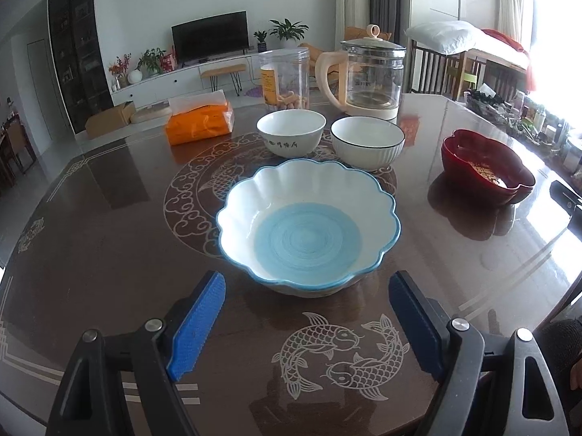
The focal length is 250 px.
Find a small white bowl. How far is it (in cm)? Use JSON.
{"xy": [292, 127], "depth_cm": 42.6}
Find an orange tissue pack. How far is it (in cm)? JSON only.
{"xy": [200, 117], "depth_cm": 46.1}
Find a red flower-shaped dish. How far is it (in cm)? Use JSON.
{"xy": [482, 155], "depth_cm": 37.2}
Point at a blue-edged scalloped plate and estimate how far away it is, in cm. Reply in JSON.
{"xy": [307, 226], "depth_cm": 27.9}
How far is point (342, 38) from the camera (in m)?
2.31
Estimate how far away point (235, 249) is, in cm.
22.7
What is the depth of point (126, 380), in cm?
14.3
